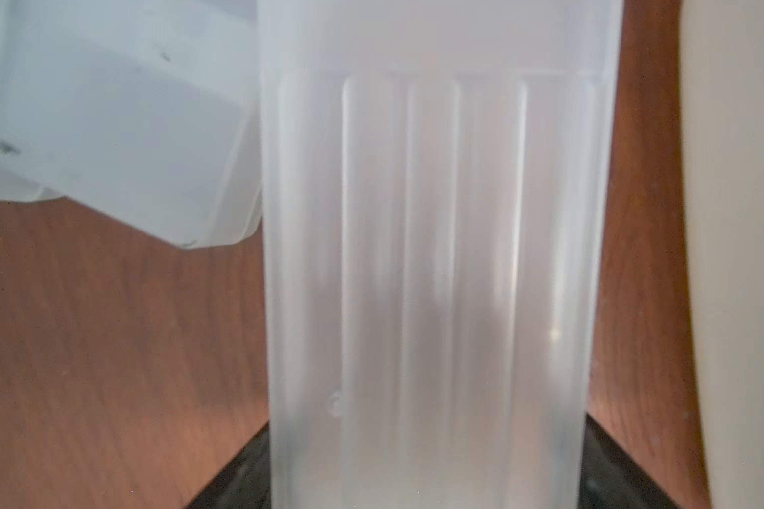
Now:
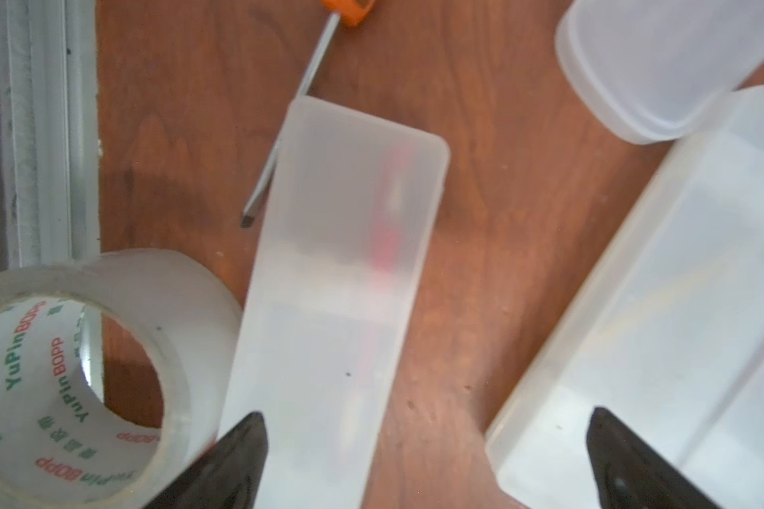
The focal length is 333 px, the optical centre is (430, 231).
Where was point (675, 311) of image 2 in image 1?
out of view
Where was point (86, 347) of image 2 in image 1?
out of view
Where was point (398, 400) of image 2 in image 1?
out of view
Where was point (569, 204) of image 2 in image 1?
out of view
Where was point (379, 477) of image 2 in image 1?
out of view
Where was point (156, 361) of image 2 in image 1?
out of view
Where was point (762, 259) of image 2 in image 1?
out of view
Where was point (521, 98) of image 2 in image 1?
out of view
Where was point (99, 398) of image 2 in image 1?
out of view
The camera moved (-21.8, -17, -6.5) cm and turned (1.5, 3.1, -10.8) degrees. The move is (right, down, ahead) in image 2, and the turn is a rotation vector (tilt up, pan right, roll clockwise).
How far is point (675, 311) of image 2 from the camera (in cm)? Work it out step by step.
In image 1: out of view, so can't triangulate
Depth by eye ≈ 14.8 cm
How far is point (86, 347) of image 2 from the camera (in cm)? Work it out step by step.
In image 1: out of view, so can't triangulate
Depth by eye ≈ 16.9 cm
